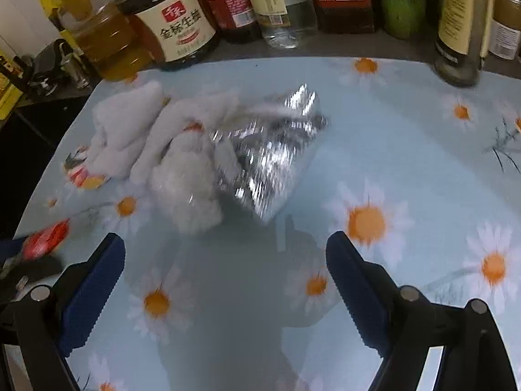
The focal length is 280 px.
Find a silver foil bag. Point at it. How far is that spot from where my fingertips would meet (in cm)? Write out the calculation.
Where the fingertips would meet: at (225, 240), depth ≈ 12.9 cm
Silver foil bag: at (265, 145), depth ≈ 16.4 cm
Forward = object depth - fingertip depth = 16.4 - 12.9 = 3.5 cm
Right of the fingertips ≈ 2.4 cm
Down from the fingertips ≈ -4.7 cm
Total distance = √(forward² + right² + down²) = √(3.5² + 2.4² + (-4.7)²) = 6.3 cm
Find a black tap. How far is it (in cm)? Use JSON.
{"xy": [20, 81], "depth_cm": 54.0}
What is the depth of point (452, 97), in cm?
18.0
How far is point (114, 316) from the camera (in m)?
0.193
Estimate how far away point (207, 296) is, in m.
0.180
